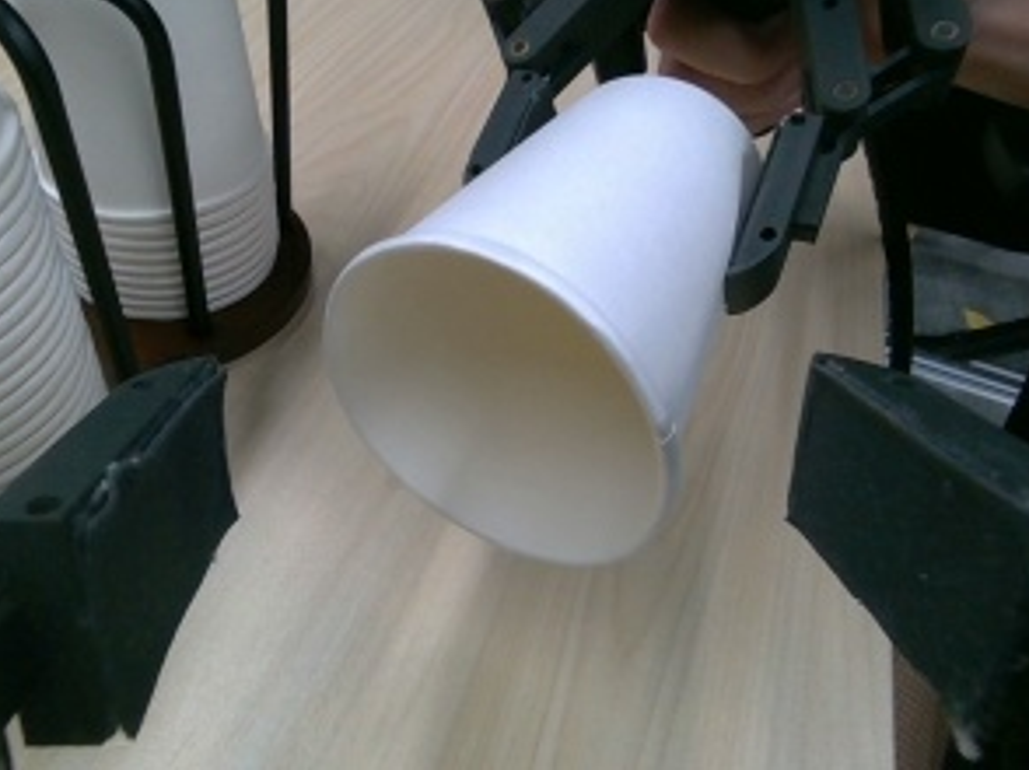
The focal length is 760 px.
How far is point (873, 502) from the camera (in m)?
0.078
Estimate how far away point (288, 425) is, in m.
0.246
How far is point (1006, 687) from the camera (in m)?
0.062
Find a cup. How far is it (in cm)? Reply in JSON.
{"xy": [523, 320], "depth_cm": 11.8}
